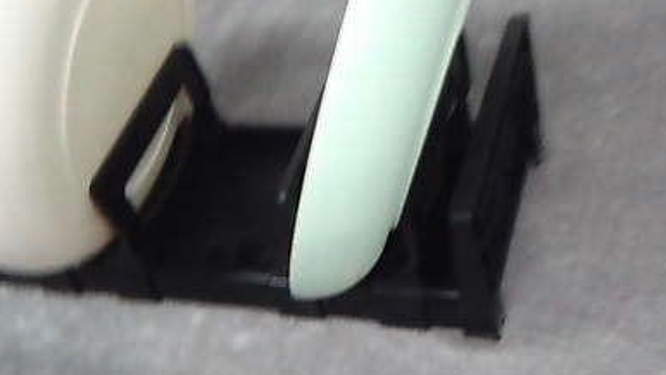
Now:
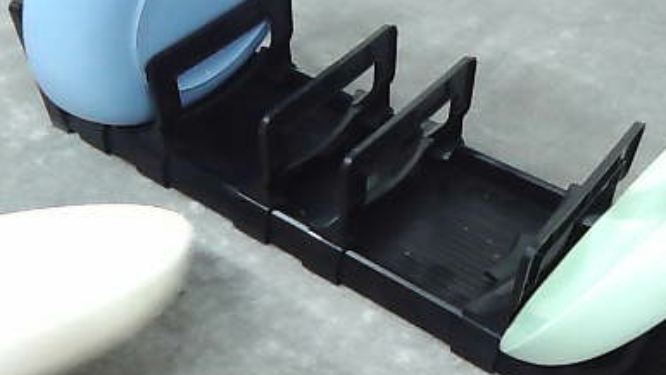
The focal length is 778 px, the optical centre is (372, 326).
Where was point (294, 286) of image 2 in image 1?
[119, 320]
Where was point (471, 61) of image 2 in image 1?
[184, 43]
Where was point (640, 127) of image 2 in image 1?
hidden
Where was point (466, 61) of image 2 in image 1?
[178, 45]
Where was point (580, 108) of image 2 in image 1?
[331, 40]
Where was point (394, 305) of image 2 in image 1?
[214, 297]
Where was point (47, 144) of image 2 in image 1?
out of view
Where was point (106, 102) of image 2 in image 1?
out of view
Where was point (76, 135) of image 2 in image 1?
out of view
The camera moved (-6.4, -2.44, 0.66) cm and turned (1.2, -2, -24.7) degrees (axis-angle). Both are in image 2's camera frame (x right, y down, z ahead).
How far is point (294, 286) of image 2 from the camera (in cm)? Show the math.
In image 1: (119, 320)
Lens distortion: small
With the camera's turn undone = (119, 320) rotated by (-1.2, 2, 24.7) degrees = (170, 238)
Shift in x = 170 - 294 = -124 px
Pixels from centre = 170 - 372 = -202 px
Depth = (focal length * move right - pixels from centre * move ahead) / shift = (778 * (-6.4) - (-202) * 0.66) / (-124) = (-4979.2 - (-133.32)) / (-124) = -4845.88 / (-124) = 39.1 cm
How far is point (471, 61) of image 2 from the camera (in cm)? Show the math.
In image 1: (184, 43)
Lens distortion: small
With the camera's turn undone = (184, 43) rotated by (-1.2, 2, 24.7) degrees = (343, 16)
Shift in x = 343 - 471 = -128 px
Pixels from centre = 343 - 372 = -29 px
Depth = (focal length * move right - pixels from centre * move ahead) / shift = (778 * (-6.4) - (-29) * 0.66) / (-128) = (-4979.2 - (-19.14)) / (-128) = -4960.06 / (-128) = 38.8 cm
